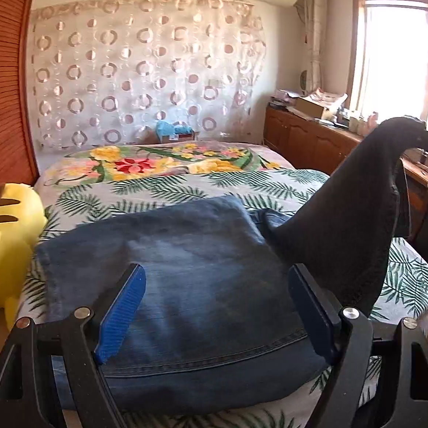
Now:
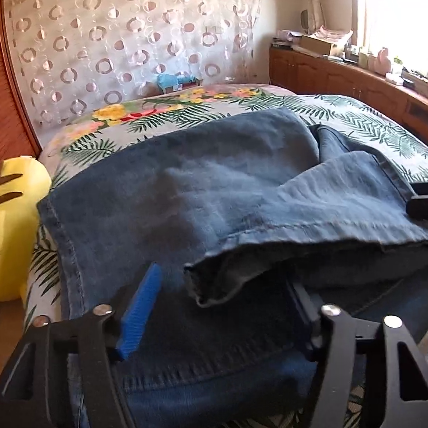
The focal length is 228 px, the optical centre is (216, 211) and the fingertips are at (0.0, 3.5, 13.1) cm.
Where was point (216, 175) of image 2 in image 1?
[160, 252]
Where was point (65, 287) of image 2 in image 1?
[48, 309]
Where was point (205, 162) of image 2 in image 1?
[156, 239]
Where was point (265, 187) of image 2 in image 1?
[197, 263]
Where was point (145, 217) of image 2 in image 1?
[107, 274]
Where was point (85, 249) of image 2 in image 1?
[65, 286]
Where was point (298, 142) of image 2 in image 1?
[236, 226]
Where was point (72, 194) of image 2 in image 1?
[61, 247]
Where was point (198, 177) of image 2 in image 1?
[147, 252]
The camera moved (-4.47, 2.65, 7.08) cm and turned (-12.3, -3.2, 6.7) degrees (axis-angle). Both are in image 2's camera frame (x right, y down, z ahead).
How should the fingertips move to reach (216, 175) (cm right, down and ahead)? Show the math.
In image 1: (160, 252)
Lens distortion: small
Without the rotation = (160, 252) rotated by (12.3, 3.2, -6.7) degrees = (176, 208)
Shift in x = 176 - 216 = -40 px
Pixels from centre = 176 - 216 = -40 px
Depth = (focal length * move right - pixels from centre * move ahead) / shift = (228 * (-4.47) - (-40) * 7.08) / (-40) = (-1019.16 - (-283.2)) / (-40) = -735.96 / (-40) = 18.4 cm
Right of the camera = (x - centre x) * depth / focal length = (216 - 216) * 18.4 / 228 = 0.0 cm
Down from the camera = (y - centre y) * depth / focal length = (175 - 211) * 18.4 / 228 = -2.9 cm
Offset = (right, down, depth) - fingertips = (0.0, -2.9, 18.4) - (0.0, 3.5, 13.1) = (0.0, -6.4, 5.3) cm
Between the fingers? no
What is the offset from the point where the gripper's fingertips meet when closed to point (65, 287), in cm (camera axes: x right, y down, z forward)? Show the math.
In image 1: (48, 309)
Lens distortion: too large to triangulate
Depth by eye: about 14.1 cm
Right of the camera: about -11.7 cm
Down from the camera: about 5.9 cm
Offset = (right, down, depth) - fingertips = (-11.7, 5.9, 14.1) - (0.0, 3.5, 13.1) = (-11.7, 2.4, 1.0) cm
Between the fingers? no
